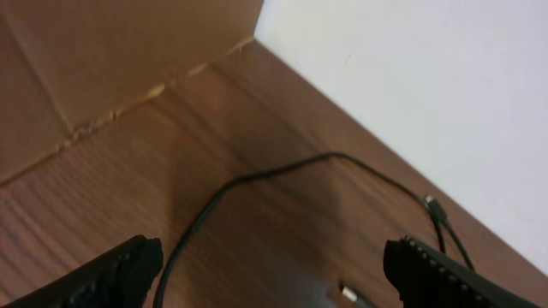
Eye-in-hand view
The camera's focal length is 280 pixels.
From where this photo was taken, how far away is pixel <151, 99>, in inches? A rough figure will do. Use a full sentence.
The depth of pixel <151, 99> is 10 in.
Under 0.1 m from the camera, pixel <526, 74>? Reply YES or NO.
NO
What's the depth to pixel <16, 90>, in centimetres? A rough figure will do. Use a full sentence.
Pixel <16, 90> sits 15 cm from the camera.
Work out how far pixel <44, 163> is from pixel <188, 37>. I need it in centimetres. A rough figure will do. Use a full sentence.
The distance of pixel <44, 163> from pixel <188, 37> is about 15 cm.
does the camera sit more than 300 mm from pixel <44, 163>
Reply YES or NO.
NO
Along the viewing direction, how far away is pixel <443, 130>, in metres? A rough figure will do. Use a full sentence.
From the lens, pixel <443, 130> is about 0.28 m away.
